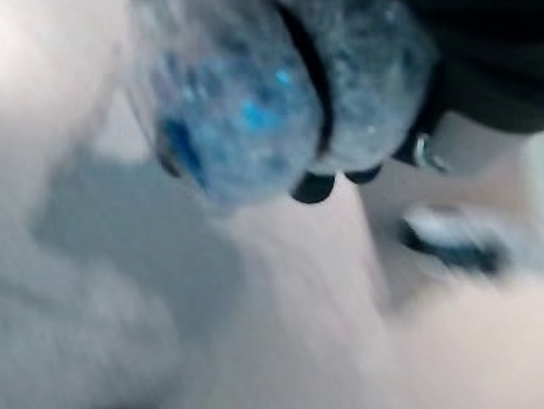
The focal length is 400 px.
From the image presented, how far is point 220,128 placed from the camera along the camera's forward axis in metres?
0.08

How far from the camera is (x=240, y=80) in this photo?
0.07 meters

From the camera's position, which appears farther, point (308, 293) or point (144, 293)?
point (308, 293)

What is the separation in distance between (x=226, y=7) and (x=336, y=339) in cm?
49.2

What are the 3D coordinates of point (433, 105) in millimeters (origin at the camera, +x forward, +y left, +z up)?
(90, -37, 22)

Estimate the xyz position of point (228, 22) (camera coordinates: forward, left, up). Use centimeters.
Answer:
(7.6, 0.8, 3.4)

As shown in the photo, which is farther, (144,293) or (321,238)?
(321,238)

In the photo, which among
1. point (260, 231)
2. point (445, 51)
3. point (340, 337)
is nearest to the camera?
point (445, 51)

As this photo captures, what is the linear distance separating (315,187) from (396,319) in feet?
1.54

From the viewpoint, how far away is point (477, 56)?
70 mm

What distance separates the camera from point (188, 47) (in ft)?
0.25

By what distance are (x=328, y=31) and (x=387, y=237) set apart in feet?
1.57

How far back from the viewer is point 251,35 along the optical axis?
7.5 centimetres

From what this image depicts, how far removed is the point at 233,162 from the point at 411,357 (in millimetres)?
576

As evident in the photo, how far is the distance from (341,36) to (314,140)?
0.067 feet

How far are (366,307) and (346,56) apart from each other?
0.49m

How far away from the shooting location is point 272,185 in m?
0.09

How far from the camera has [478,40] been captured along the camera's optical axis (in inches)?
2.60

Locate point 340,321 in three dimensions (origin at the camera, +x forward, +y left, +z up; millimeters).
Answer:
(511, -87, -147)

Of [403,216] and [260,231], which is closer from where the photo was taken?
[260,231]

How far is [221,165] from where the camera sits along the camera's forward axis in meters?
0.09

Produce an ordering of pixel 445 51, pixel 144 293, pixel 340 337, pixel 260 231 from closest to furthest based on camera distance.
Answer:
1. pixel 445 51
2. pixel 144 293
3. pixel 260 231
4. pixel 340 337

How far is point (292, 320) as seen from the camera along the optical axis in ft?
1.59
